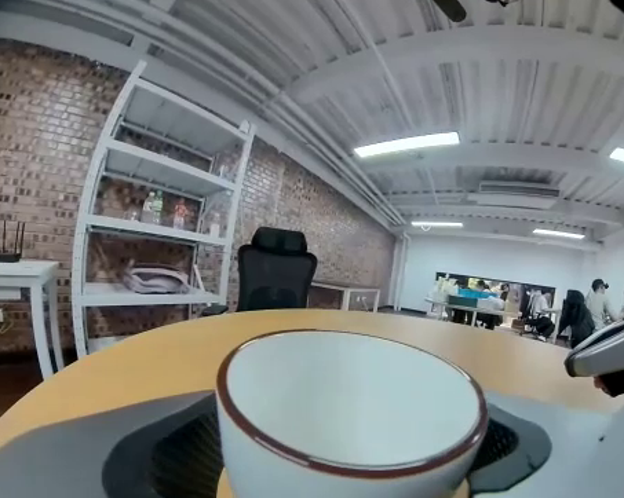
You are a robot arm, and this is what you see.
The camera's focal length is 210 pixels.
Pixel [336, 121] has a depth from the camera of 103 in.
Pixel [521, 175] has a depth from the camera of 92 in.
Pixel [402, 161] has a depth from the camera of 112 in.
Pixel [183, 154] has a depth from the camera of 67 in.
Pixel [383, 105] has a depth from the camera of 85 in.
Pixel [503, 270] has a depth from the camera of 145 in.
